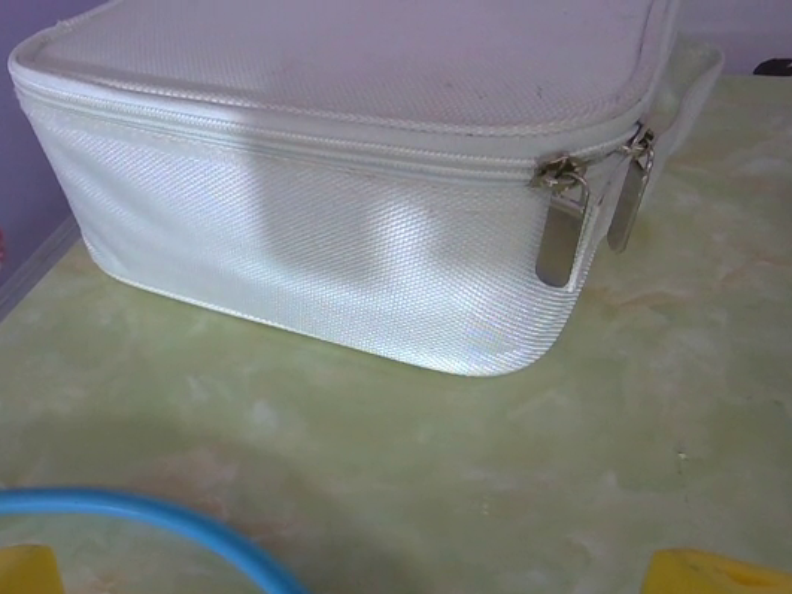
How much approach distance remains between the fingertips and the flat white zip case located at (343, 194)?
0.104 meters forward.
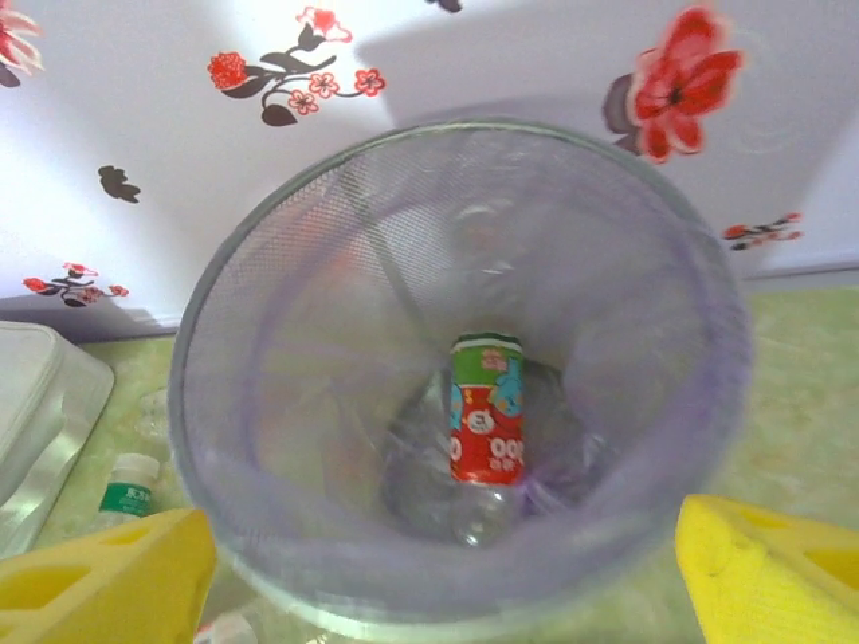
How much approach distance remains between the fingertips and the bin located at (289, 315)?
0.217 meters forward.
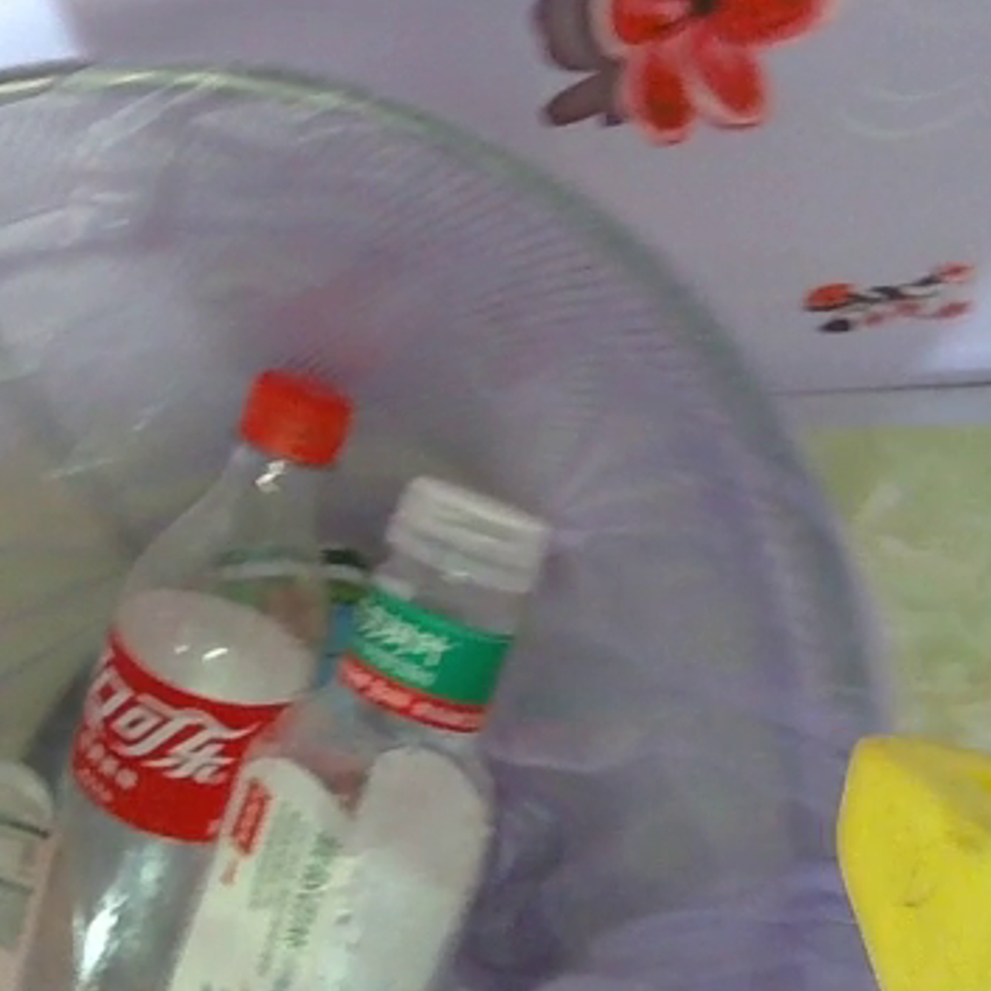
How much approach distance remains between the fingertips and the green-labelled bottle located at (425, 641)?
0.145 meters forward.
